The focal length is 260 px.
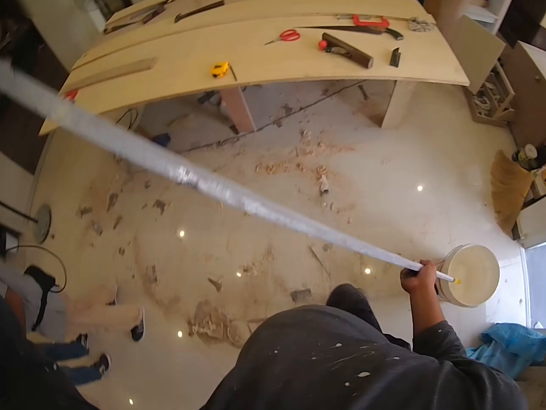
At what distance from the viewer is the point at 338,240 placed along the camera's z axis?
348 mm

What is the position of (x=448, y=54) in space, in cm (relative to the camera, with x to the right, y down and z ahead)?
(74.2, -65.3, 79.9)

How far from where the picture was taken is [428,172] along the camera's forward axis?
1416 millimetres

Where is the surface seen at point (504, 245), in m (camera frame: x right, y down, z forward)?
(1.377, 0.284, 1.103)

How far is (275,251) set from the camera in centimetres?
144.7

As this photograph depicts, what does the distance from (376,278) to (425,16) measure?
1430 mm

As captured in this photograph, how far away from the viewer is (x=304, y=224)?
0.307m

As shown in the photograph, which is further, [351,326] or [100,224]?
[100,224]

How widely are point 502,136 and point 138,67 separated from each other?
2436mm

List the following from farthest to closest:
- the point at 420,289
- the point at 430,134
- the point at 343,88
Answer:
the point at 343,88, the point at 430,134, the point at 420,289

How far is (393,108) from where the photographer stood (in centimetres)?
137.2

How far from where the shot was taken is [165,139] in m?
1.766

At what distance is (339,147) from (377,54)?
74.9cm

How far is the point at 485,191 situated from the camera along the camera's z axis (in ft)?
4.287

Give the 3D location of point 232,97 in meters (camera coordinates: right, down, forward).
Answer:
(-0.246, -0.611, 1.406)

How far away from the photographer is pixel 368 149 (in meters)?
1.533

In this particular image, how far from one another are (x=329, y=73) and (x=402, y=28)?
0.501m

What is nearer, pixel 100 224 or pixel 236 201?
pixel 236 201

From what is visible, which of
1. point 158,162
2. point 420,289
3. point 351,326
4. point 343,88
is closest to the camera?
point 158,162

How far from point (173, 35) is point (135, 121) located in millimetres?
1049

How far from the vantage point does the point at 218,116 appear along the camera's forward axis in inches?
70.62

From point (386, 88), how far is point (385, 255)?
67.23 inches
